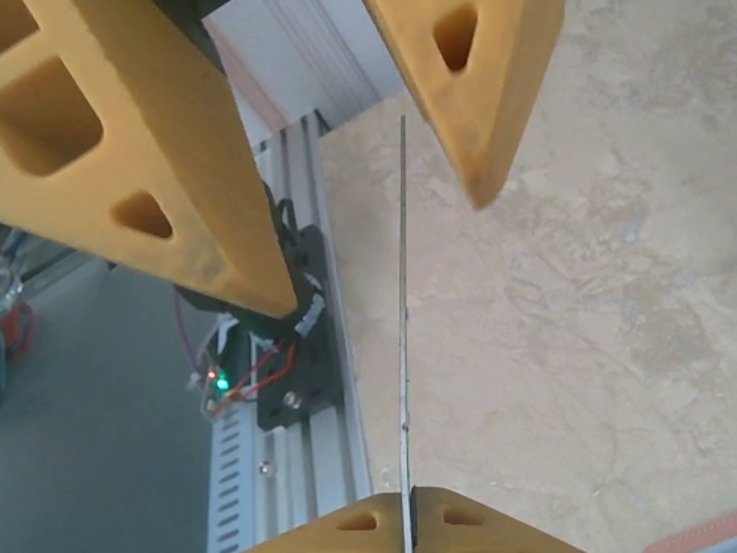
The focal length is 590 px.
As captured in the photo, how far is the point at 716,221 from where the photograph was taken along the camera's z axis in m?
0.35

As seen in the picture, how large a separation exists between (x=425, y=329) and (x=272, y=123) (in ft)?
1.35

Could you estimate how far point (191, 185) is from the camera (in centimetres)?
6.7

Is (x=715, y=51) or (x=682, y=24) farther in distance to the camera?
(x=682, y=24)

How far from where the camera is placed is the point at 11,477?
1.928ft

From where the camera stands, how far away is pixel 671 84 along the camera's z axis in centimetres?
43.8

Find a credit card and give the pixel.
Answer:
(403,325)

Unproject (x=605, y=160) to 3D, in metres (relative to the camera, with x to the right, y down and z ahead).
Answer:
(0.174, -0.085, 0.426)

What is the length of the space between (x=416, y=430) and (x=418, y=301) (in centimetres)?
10.5

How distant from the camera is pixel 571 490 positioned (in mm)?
298

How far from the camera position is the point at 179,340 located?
577 mm

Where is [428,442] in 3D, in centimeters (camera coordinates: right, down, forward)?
(3.8, 10.3, 36.2)

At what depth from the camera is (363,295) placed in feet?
1.57

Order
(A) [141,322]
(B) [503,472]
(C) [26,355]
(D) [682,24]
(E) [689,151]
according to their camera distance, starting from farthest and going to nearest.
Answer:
(C) [26,355] → (A) [141,322] → (D) [682,24] → (E) [689,151] → (B) [503,472]

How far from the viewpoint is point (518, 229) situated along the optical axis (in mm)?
431

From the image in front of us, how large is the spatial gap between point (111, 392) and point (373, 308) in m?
0.29

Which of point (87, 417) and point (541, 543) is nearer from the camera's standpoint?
point (541, 543)

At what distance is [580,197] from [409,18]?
0.39m
